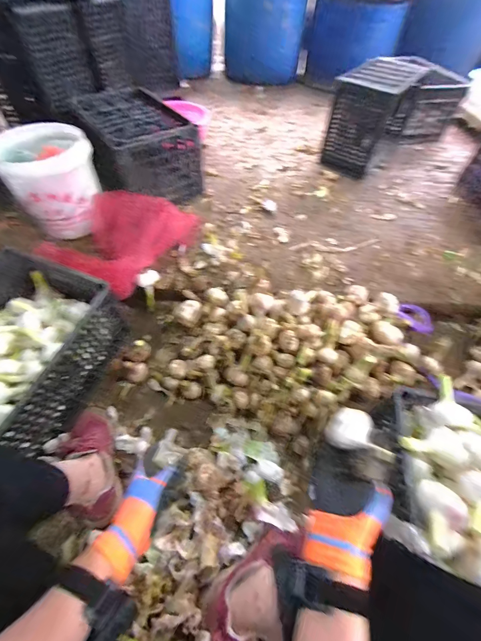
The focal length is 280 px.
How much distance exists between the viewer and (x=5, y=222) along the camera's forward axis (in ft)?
3.076

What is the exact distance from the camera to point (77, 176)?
819 mm

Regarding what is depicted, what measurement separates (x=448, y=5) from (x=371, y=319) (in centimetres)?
227.7

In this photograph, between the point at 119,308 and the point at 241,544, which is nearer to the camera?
the point at 241,544

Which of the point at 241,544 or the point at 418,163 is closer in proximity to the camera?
the point at 241,544

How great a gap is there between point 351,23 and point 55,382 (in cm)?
262.1

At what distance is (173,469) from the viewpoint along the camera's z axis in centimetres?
41.8

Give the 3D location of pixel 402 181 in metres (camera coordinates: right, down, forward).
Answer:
(0.697, -0.599, 1.210)

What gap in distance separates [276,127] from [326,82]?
3.019ft

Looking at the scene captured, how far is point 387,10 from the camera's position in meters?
1.767

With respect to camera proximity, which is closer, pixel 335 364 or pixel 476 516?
pixel 476 516

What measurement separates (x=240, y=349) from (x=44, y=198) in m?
0.702

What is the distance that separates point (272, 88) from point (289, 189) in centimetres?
132.6

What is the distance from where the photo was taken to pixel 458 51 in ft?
6.093

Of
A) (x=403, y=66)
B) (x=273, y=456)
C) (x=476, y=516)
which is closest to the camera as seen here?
(x=476, y=516)

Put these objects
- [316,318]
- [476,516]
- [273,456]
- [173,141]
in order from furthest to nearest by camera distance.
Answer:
[173,141] → [316,318] → [273,456] → [476,516]

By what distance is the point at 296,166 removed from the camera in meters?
1.268

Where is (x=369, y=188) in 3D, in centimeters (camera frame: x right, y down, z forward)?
(52.4, -53.6, 114.4)

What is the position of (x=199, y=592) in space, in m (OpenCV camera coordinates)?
(-0.074, 0.493, 0.511)

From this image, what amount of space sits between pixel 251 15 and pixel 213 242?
1744 millimetres

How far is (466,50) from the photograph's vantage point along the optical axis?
1.826 meters

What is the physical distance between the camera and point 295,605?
1.016 feet

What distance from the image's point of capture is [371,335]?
79.4 centimetres
